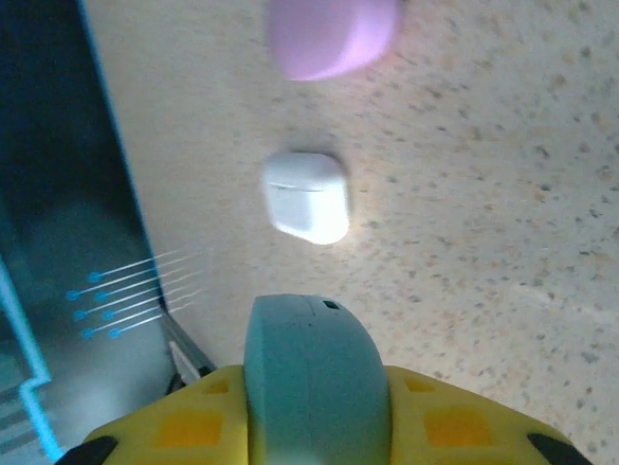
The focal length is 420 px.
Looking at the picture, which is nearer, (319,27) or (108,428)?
(108,428)

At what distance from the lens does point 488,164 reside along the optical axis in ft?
0.44

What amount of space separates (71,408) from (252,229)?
62.2 centimetres

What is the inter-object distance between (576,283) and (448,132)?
0.207 ft

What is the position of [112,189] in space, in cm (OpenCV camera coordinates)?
(-32.3, -7.1, 68.1)

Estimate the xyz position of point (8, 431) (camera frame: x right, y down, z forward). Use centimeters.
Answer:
(-48.3, 32.0, 66.1)

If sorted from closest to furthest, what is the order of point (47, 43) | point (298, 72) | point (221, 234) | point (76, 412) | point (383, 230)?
point (298, 72) < point (383, 230) < point (221, 234) < point (47, 43) < point (76, 412)

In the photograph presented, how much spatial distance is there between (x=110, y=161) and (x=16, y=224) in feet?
0.54

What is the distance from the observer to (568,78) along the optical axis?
108mm

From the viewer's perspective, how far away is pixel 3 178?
1.959ft

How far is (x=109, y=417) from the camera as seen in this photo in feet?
2.44

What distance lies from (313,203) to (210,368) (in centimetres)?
44.5

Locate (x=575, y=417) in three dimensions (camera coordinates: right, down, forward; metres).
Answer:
(0.089, 0.062, 0.135)

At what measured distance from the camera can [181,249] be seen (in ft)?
1.64

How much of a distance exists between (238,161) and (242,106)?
0.142 ft

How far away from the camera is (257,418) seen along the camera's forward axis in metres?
0.07

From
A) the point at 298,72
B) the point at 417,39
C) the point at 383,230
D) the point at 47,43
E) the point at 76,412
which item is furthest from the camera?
the point at 76,412

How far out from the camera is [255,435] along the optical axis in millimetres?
66

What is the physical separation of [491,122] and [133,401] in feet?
2.70

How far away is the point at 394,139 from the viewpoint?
16.6 cm

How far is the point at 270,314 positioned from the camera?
85 mm

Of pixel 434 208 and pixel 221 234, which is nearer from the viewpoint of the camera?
pixel 434 208

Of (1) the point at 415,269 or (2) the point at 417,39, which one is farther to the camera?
(1) the point at 415,269
